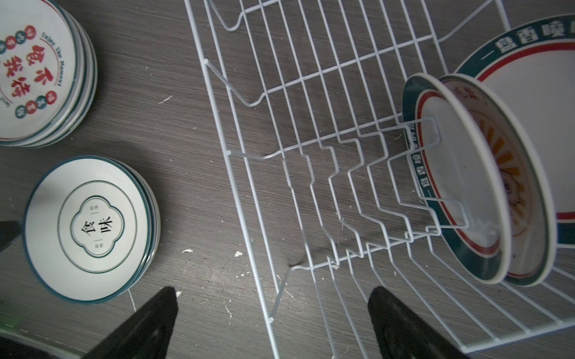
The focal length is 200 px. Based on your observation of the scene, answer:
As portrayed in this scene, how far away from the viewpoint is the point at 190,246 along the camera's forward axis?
30.1cm

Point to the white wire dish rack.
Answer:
(311, 93)

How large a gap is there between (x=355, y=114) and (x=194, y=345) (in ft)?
1.276

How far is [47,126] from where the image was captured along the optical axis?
0.902 feet

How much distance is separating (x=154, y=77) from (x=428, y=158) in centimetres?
39.3

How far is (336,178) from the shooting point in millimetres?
282

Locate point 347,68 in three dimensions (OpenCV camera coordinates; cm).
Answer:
(9.9, -14.8, 28.2)

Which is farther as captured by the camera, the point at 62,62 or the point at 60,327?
the point at 60,327

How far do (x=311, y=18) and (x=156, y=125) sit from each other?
10.76 inches

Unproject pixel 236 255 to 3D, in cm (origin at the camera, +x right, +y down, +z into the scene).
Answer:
(-5.9, 10.1, 29.4)

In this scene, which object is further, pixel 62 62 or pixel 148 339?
pixel 62 62

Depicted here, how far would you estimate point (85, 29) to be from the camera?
0.325 meters

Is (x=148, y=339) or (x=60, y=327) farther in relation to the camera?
(x=60, y=327)

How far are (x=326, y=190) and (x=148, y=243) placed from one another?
245 millimetres

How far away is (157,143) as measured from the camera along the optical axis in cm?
30.9

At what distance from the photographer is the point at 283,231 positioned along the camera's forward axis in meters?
0.288

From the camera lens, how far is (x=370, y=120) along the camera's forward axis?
0.913ft

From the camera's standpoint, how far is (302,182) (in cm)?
28.7
